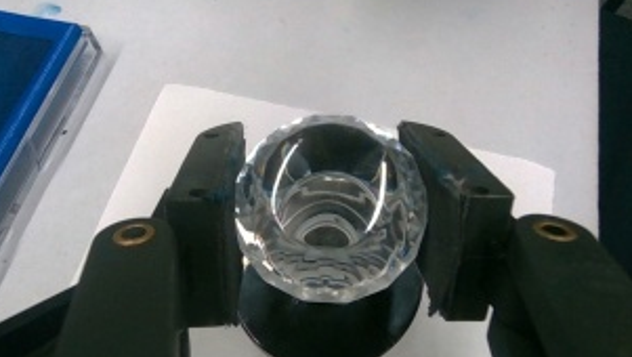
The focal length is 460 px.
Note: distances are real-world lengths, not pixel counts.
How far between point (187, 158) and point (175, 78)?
96mm

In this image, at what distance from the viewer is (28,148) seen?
154mm

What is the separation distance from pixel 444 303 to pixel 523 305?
0.060ft

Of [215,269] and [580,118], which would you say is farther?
[580,118]

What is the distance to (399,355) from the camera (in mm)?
135

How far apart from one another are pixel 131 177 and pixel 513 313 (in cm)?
13.2

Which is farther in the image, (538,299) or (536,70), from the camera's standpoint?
(536,70)

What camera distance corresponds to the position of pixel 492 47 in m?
0.184

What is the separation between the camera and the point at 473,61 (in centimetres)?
18.1

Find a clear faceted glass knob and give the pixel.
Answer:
[330,208]

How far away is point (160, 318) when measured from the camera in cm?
5.8

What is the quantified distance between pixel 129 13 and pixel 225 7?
0.137 feet

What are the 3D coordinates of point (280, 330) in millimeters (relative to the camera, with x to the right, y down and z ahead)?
(-9, 36, 106)

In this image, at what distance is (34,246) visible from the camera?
149mm

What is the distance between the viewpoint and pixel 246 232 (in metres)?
0.090

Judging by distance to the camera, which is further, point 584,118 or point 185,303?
point 584,118

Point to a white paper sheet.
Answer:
(169,137)

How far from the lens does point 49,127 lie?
0.163 m

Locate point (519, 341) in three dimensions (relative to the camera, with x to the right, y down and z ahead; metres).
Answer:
(0.033, 0.026, 0.074)
